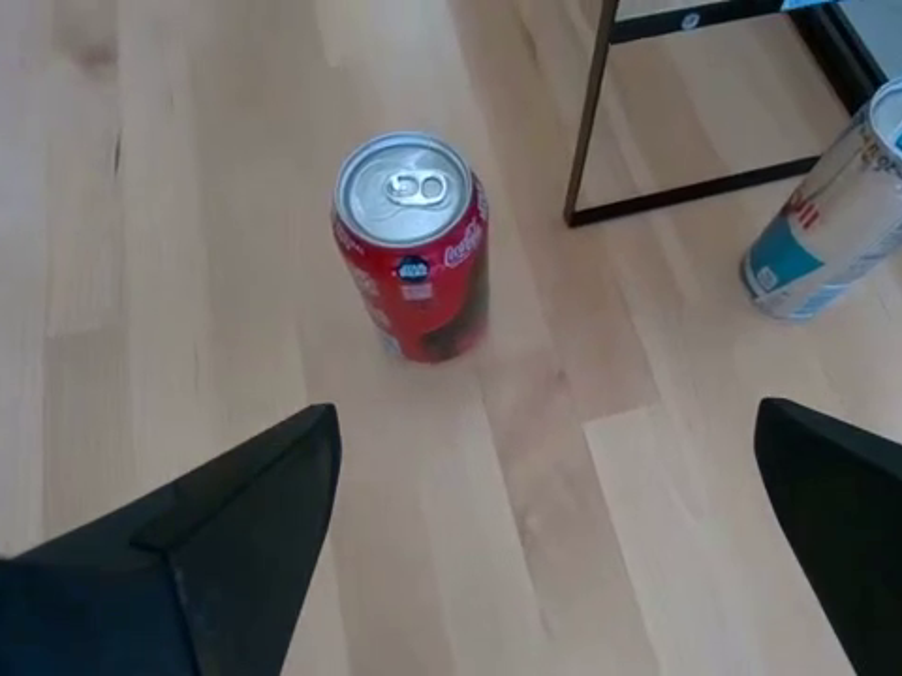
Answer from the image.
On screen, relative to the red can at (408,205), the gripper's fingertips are lower.
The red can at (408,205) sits 15 centimetres from the gripper's fingertips.
